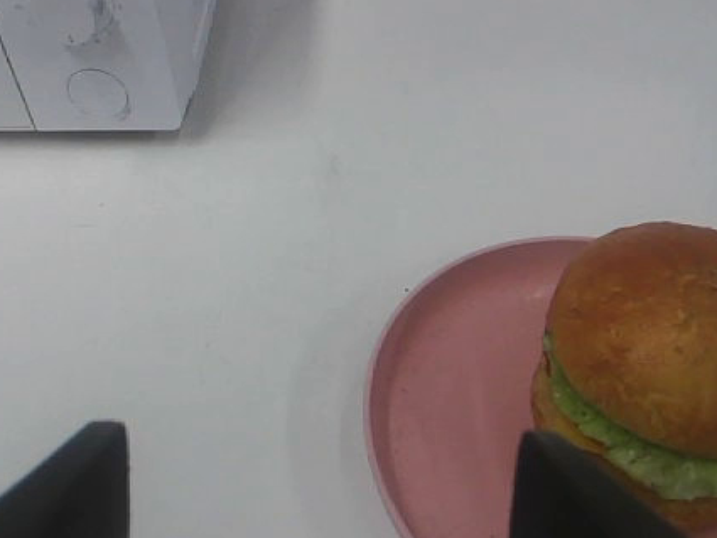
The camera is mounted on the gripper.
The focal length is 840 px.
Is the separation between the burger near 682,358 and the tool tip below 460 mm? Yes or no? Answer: Yes.
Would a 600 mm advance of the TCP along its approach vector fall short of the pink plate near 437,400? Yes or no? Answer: No.
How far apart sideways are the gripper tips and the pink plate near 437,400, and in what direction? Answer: Right 57 mm.
